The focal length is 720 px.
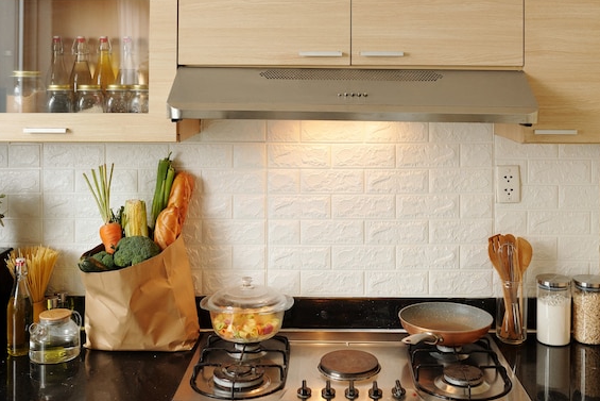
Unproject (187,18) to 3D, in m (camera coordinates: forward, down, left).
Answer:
(1.88, -0.48, 0.29)

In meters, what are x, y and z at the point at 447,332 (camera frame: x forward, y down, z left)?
(2.01, 0.37, -0.41)

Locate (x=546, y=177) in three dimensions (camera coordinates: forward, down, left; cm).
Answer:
(227, -7, -78)

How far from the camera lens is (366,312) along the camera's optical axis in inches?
90.9

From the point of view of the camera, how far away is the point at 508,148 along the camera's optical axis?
7.39 feet

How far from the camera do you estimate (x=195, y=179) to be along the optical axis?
229cm

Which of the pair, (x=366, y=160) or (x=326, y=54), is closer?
(x=326, y=54)

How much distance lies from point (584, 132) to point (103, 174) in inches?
55.6

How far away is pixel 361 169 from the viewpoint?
2.27 metres

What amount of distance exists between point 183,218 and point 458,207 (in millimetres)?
866

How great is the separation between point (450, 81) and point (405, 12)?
22cm

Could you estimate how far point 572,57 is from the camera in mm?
1879

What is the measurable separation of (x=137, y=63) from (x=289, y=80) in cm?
42

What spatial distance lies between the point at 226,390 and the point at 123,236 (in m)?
0.62

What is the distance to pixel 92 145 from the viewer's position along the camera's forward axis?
2293mm

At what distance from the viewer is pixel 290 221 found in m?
2.29

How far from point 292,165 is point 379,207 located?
31cm

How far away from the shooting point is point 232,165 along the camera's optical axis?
2.28m

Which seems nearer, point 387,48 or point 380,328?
point 387,48

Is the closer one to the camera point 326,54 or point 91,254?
point 326,54

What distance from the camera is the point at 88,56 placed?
6.41 ft
